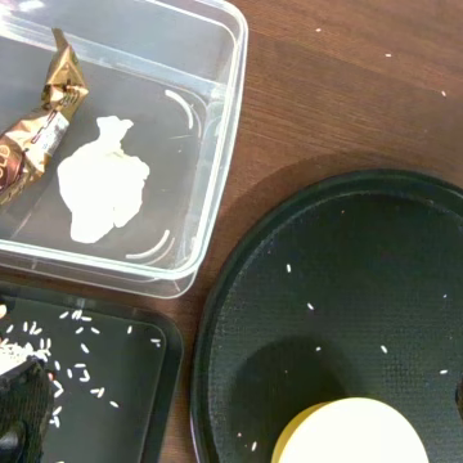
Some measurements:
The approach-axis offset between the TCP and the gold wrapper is 218 mm.
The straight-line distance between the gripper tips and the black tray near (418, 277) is 327 mm.
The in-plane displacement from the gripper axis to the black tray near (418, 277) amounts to 149 mm right and 135 mm down.
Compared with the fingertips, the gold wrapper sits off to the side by 167 mm left.
